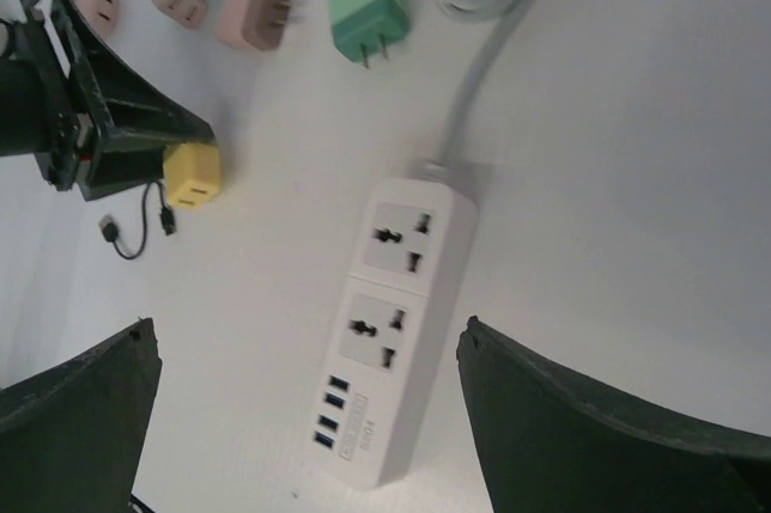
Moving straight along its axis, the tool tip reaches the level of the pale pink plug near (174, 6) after 34.3 centimeters.
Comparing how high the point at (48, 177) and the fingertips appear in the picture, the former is higher.
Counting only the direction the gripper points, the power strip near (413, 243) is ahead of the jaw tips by 9.1 centimeters.
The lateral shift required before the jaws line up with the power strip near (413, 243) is 5.1 centimeters right.
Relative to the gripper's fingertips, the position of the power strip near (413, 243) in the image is higher.
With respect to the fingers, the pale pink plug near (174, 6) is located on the left.
